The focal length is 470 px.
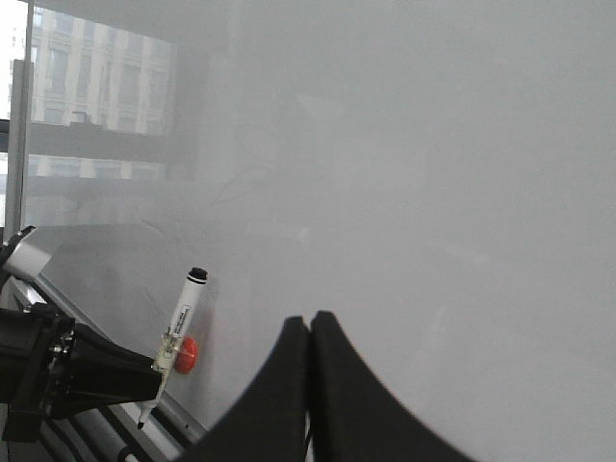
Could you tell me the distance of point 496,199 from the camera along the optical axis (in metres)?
0.23

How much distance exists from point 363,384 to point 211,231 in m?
0.33

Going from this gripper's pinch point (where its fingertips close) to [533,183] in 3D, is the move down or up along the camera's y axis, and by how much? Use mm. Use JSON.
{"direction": "up", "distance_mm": 49}

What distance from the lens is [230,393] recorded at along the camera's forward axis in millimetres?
383

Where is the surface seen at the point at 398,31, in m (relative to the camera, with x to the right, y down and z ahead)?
(0.048, -0.105, 0.262)

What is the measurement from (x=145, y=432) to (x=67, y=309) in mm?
226

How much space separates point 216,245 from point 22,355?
0.502 feet

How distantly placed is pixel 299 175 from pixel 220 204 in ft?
0.31

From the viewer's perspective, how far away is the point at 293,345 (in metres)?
0.10

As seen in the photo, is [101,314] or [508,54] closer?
[508,54]

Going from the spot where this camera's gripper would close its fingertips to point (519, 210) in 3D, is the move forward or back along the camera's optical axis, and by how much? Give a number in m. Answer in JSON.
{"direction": "forward", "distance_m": 0.103}

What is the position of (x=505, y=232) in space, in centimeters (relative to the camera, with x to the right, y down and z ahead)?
(9.2, 0.5, 22.5)

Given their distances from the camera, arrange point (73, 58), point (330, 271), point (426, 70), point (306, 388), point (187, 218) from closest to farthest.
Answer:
point (306, 388)
point (426, 70)
point (330, 271)
point (187, 218)
point (73, 58)

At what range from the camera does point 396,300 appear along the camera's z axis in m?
0.27

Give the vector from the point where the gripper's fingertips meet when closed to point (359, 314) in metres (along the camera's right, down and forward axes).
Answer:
(0.029, 0.026, 0.173)

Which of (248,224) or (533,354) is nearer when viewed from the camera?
(533,354)

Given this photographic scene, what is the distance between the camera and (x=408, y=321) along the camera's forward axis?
267mm

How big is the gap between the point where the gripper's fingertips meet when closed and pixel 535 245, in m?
0.14

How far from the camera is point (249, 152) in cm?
35.7

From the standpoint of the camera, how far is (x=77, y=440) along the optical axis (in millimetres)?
610

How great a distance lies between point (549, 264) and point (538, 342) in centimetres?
3.7

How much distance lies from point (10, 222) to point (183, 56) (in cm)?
52.4

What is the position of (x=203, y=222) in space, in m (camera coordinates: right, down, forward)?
(-0.093, 0.002, 0.404)

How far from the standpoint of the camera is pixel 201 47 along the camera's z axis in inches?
15.50

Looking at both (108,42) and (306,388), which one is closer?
(306,388)

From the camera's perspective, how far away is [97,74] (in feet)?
1.78

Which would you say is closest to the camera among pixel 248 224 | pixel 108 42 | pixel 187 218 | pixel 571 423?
pixel 571 423
